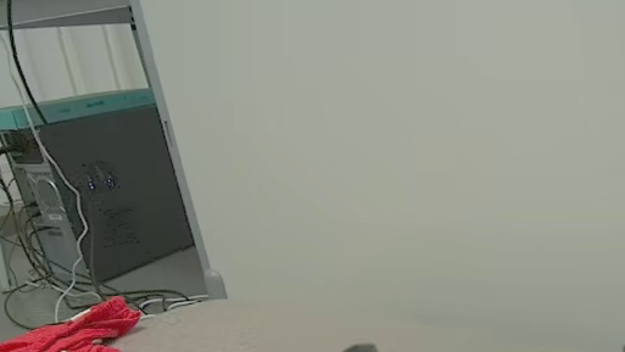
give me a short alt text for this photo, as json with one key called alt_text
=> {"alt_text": "a tilted view of a pale panel beside a dark computer case with loose cables, with red fabric in the lower left corner"}
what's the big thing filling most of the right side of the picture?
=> a plain pale panel
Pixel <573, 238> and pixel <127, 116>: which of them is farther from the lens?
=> pixel <127, 116>
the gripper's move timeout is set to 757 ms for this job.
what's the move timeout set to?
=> the move timeout is 757 ms.
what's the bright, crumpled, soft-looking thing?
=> it looks like a piece of red cloth.
